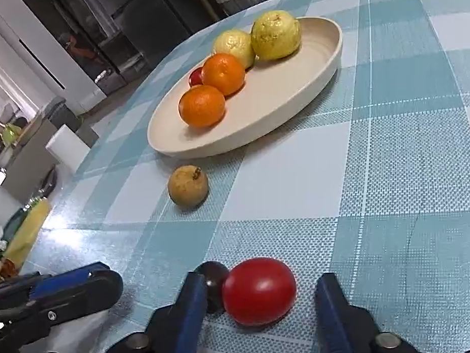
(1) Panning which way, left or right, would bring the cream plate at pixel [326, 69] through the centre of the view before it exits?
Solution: Right.
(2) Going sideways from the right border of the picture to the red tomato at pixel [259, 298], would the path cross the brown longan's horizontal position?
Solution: No.
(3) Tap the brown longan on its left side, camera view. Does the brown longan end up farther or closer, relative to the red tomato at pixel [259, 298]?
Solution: Closer.
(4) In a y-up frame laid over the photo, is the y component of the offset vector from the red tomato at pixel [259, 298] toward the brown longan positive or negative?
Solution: Positive.
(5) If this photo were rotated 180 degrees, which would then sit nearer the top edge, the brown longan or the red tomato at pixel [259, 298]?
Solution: The red tomato.
